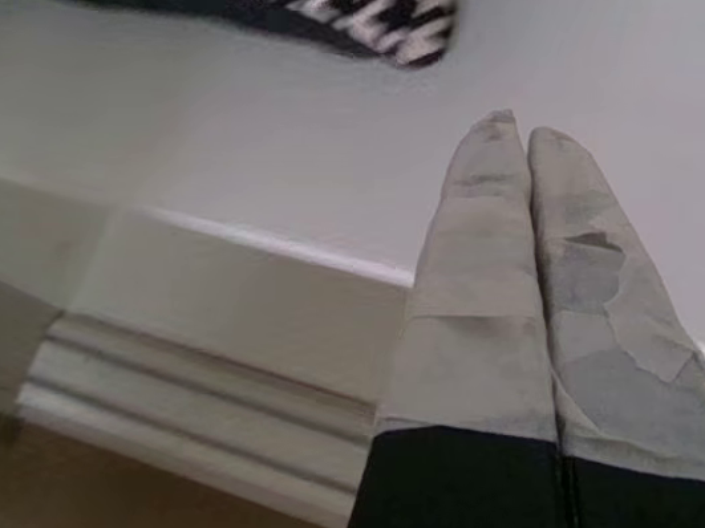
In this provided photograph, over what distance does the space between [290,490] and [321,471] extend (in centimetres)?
3.3

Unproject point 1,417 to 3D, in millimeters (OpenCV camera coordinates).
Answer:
(-330, 144, 870)

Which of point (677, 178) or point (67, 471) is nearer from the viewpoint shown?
point (677, 178)

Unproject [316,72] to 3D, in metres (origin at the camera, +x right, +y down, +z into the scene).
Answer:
(-0.012, -0.069, 0.309)

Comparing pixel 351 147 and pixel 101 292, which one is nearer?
pixel 351 147

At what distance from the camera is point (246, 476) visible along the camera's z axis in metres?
0.766

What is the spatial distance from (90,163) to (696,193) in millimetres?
216

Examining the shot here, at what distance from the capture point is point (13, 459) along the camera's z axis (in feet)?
2.996

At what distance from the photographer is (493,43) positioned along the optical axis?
0.294 m

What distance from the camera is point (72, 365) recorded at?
2.745 feet

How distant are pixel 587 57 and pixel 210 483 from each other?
59.9 centimetres

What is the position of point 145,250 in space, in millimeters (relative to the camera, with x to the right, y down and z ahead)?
(-192, -15, 835)

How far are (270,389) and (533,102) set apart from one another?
52.0cm

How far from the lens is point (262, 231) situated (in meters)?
0.302

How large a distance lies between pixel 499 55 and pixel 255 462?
1.792 feet

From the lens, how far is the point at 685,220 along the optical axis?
257mm

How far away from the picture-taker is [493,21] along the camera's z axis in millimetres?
296

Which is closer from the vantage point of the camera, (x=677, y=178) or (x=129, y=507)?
(x=677, y=178)

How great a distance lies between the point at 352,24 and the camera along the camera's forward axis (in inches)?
9.14

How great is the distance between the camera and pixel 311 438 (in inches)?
29.43

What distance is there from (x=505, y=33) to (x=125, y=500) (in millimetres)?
702
